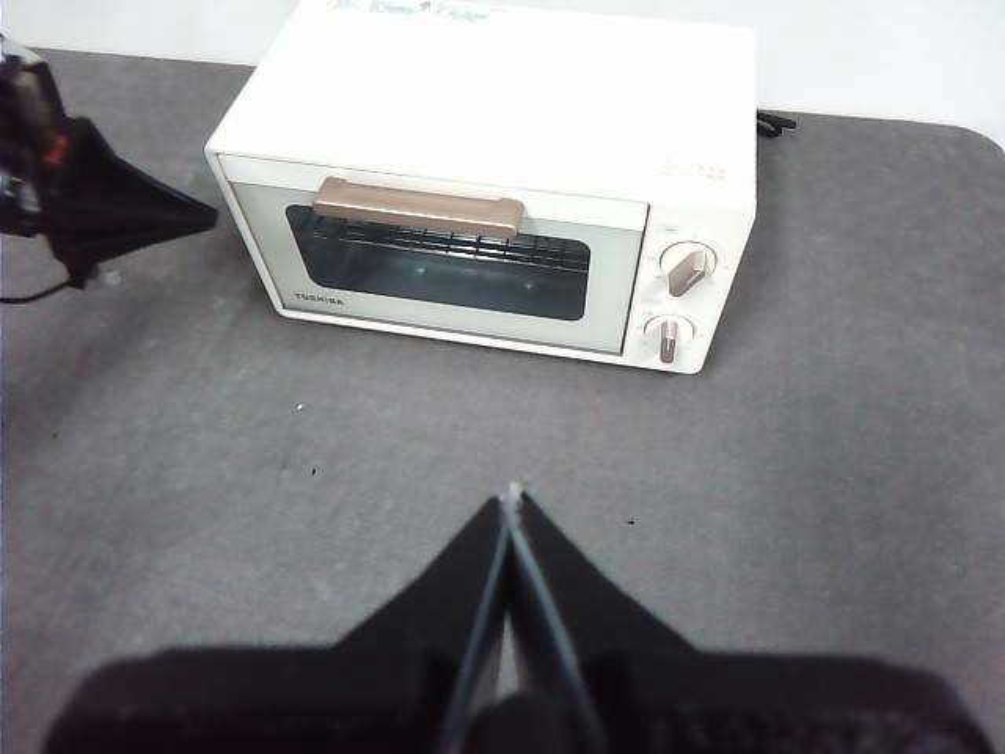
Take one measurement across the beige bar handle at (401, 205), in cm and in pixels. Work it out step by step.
True size ≈ 13.0 cm
Edges: (318, 195), (519, 220)
Apparent size = sqrt((519 - 318)^2 + (220 - 195)^2) = 203 px
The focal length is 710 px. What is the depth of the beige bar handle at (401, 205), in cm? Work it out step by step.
Distance from the camera = focal length * true size / apparent size = 710 * 13.0 / 203 = 45.5 cm
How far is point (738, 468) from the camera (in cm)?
56.0
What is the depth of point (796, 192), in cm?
74.1
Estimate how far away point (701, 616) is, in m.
0.49
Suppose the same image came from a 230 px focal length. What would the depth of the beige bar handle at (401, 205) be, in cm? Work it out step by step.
Distance from the camera = focal length * true size / apparent size = 230 * 13.0 / 203 = 14.7 cm
